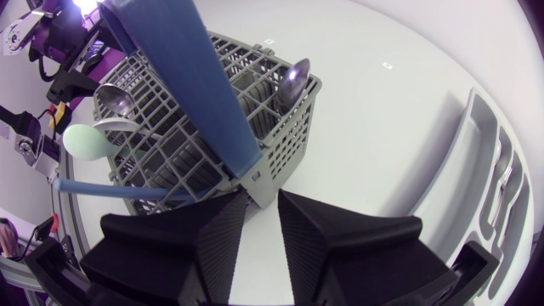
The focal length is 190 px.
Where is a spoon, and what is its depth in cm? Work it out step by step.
Position in the image: (293, 82)
Endpoints: (281, 79), (302, 91)
Size in the image = √((302 − 281)² + (91 − 79)²) = 24 px
Real size ≈ 1.4 cm
Depth = focal length × real size ÷ size in the image = 190 × 1.4 ÷ 24 = 11.1 cm
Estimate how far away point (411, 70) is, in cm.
27.6
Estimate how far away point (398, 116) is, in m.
0.234
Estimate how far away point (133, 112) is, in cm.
13.7
